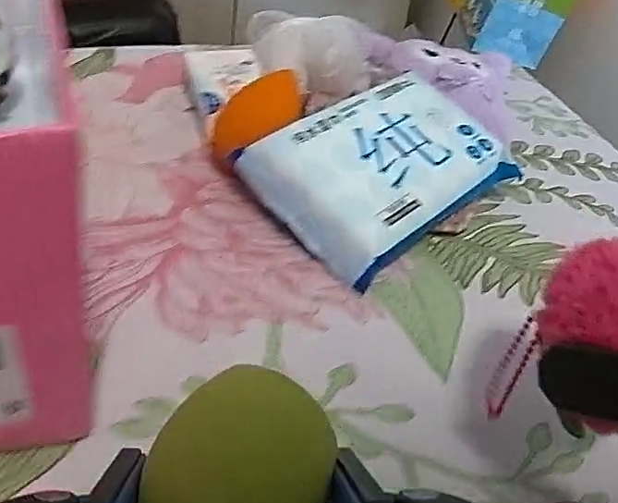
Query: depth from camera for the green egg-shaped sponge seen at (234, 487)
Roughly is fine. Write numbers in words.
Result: Twelve centimetres.
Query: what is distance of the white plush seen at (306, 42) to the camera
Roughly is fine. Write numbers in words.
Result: Thirty-seven centimetres.
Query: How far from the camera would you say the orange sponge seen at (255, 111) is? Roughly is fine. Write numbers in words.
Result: Thirty-one centimetres.
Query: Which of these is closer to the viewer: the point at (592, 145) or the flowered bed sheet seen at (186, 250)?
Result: The flowered bed sheet seen at (186, 250).
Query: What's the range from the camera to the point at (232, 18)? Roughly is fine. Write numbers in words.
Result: One hundred eleven centimetres.
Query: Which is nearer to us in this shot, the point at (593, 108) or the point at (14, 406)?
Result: The point at (14, 406).
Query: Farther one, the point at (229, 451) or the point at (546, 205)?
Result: The point at (546, 205).
